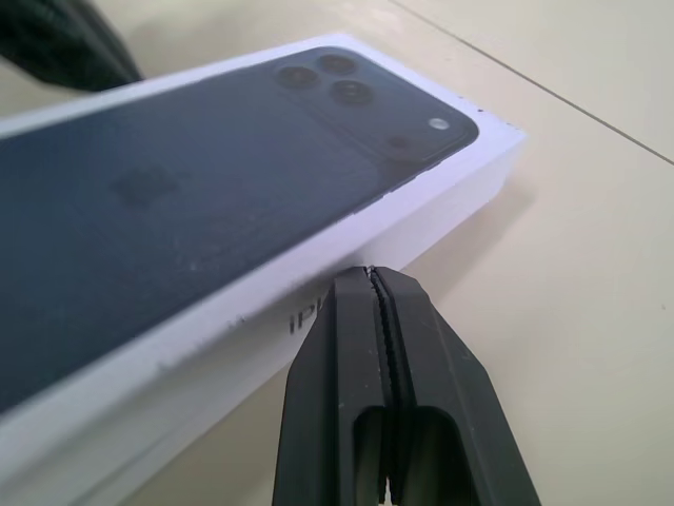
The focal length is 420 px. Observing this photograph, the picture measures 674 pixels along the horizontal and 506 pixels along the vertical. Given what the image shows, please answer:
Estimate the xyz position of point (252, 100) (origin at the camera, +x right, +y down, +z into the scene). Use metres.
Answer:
(-0.025, -0.047, 0.128)

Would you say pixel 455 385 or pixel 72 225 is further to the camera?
pixel 72 225

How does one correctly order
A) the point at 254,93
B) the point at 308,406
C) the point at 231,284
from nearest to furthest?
the point at 308,406, the point at 231,284, the point at 254,93

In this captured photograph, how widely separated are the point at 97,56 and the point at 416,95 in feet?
0.34

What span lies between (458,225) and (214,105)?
0.09 m

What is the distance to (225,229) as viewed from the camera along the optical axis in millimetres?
93

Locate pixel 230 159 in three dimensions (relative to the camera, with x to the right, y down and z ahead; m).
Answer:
(-0.027, -0.024, 0.109)

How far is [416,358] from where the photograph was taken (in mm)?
63

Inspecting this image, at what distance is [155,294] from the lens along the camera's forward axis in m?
0.08

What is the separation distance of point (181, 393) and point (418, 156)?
0.283 feet

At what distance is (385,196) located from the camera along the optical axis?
106 millimetres

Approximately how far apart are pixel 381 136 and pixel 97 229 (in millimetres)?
80

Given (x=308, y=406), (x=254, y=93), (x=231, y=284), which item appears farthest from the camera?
(x=254, y=93)

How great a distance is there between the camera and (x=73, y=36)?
12.0 centimetres

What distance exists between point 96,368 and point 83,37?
102 mm

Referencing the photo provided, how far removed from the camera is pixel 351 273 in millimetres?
93

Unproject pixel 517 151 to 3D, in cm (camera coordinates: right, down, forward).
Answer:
(6.1, -3.3, 13.5)

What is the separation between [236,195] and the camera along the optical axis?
10.0 centimetres

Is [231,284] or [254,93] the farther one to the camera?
[254,93]

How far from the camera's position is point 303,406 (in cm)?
6.0

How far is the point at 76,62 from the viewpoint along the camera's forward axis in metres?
0.12

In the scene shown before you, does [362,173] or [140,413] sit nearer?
[140,413]

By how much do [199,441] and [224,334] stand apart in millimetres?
39
